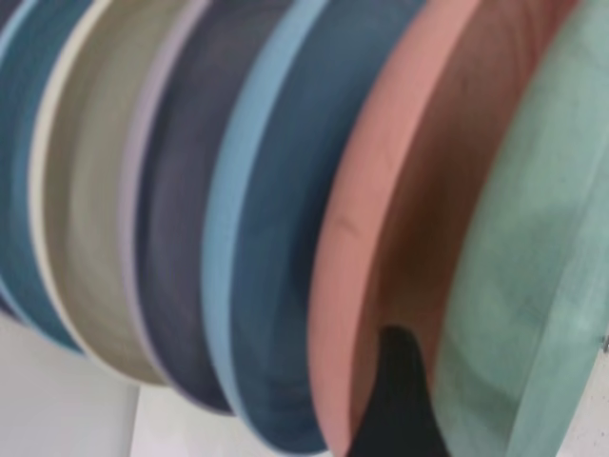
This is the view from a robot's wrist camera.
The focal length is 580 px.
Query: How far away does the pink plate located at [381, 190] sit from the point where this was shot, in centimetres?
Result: The pink plate located at [381, 190] sits about 13.4 cm away.
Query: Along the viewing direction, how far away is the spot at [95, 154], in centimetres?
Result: Maybe 21.9 cm.
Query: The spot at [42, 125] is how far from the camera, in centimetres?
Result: 19.0 cm.
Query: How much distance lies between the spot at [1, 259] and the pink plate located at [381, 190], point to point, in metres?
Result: Roughly 0.162 m.
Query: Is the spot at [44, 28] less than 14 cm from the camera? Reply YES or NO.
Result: NO.
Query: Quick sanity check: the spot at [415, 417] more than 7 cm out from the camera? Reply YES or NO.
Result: YES.
